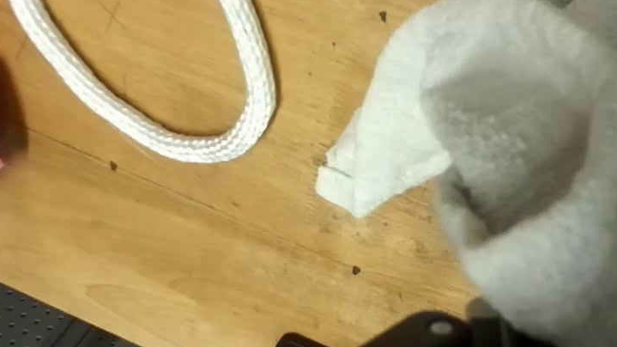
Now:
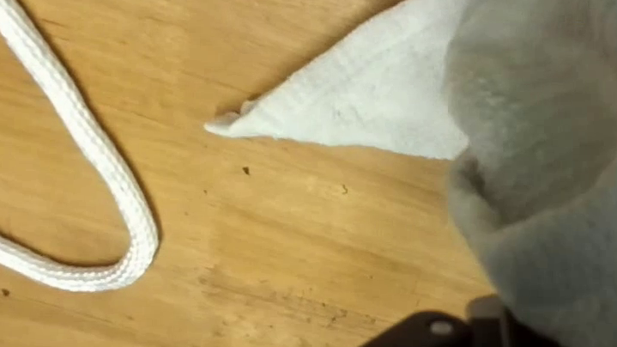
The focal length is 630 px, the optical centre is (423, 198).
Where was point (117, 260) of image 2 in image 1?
[229, 127]
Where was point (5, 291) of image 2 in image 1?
[113, 165]
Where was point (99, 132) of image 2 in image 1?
out of view
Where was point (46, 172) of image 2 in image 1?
[168, 17]
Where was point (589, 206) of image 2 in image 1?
moved
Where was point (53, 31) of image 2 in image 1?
out of view
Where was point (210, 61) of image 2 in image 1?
out of view
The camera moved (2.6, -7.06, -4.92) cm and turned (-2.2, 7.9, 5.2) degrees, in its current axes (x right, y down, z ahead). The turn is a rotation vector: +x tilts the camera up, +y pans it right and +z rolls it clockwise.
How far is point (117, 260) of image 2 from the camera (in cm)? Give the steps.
Same point in image 1: (229, 127)
Lens distortion: small
Without the rotation = (229, 127) rotated by (2.2, -7.9, -5.2) degrees = (121, 121)
Parallax in y = 121 − 260 = -139 px
Pixels from centre = 121 − 198 = -77 px
Depth = (focal length × move down − pixels from centre × move ahead) ÷ parallax = (630 × (-7.06) − (-77) × (-4.92)) ÷ (-139) = (-4447.8 − 378.84) ÷ (-139) = -4826.64 ÷ (-139) = 34.7 cm
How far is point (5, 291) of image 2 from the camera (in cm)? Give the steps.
Same point in image 1: (113, 165)
Lens distortion: small
Without the rotation = (113, 165) rotated by (2.2, -7.9, -5.2) degrees = (-7, 172)
Parallax in y = 172 − 291 = -119 px
Pixels from centre = 172 − 198 = -26 px
Depth = (focal length × move down − pixels from centre × move ahead) ÷ parallax = (630 × (-7.06) − (-26) × (-4.92)) ÷ (-119) = (-4447.8 − 127.92) ÷ (-119) = -4575.72 ÷ (-119) = 38.5 cm
